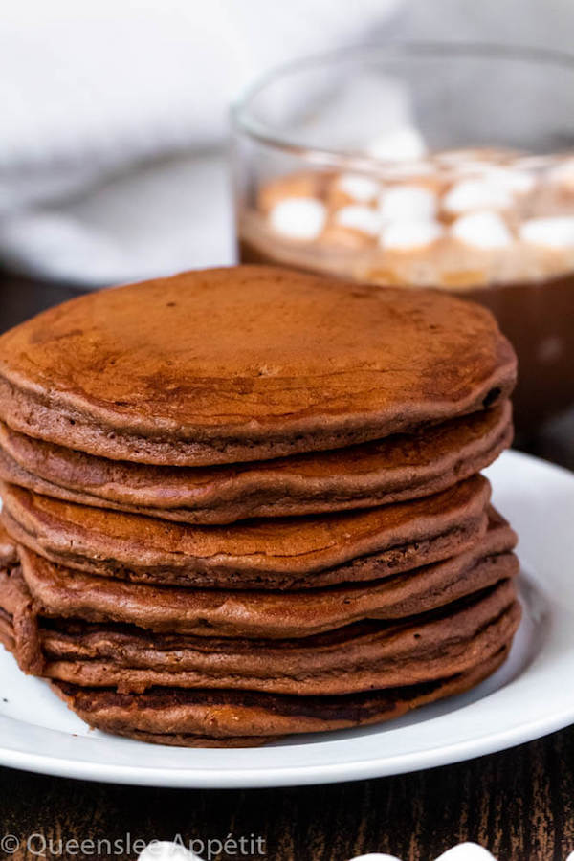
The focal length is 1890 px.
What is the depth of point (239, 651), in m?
0.352
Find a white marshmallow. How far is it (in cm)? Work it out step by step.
Position in the image: (476, 196)
Edges: (443, 198), (510, 194)
Size in the image = √((510 − 443)² + (198 − 194)²) = 67 px
Real size ≈ 1.8 cm
Distance from the camera = focal length × real size ÷ size in the image = 1890 × 1.8 ÷ 67 = 50.8 cm
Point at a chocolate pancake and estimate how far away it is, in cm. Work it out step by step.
Position in the image: (291, 656)
Edges: (23, 668), (513, 633)
Size in the image = √((513 − 23)² + (668 − 633)²) = 491 px
Real size ≈ 9.2 cm
Distance from the camera = focal length × real size ÷ size in the image = 1890 × 9.2 ÷ 491 = 35.4 cm
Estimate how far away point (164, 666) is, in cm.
35.4
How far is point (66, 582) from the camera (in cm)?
35.7
